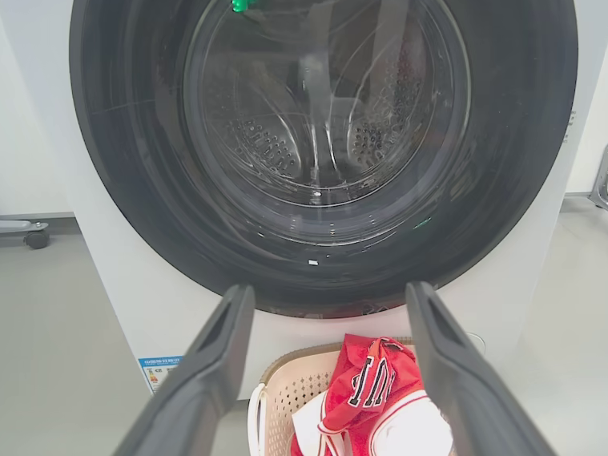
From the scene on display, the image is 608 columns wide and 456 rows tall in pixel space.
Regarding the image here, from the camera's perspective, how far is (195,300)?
1.697ft

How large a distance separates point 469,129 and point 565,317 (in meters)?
0.58

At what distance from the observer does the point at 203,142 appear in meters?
0.43

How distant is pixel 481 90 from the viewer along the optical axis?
38.8 centimetres

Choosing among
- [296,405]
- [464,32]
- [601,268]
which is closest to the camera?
[464,32]

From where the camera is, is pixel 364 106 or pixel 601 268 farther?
pixel 601 268

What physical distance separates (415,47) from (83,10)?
305 millimetres

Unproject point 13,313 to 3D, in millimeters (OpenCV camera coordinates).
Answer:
(-617, 183, 856)

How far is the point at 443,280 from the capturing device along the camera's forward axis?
455mm

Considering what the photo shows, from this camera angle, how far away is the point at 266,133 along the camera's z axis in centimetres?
46.4

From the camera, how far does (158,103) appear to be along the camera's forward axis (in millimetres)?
392

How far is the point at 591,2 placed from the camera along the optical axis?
354 mm

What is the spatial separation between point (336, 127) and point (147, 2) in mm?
228

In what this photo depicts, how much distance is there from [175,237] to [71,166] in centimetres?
13.0

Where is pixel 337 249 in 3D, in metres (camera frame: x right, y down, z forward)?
(0.041, 0.027, 0.465)

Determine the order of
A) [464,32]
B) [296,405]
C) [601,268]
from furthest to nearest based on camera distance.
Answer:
[601,268]
[296,405]
[464,32]

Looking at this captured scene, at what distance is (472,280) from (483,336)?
4.31 inches

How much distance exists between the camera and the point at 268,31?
0.40m

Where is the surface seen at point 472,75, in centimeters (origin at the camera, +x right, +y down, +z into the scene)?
(17.1, -15.4, 38.9)

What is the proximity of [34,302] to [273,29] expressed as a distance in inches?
32.68

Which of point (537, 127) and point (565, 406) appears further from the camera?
point (565, 406)

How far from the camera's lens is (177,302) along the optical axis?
518 mm

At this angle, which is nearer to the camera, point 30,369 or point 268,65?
point 268,65
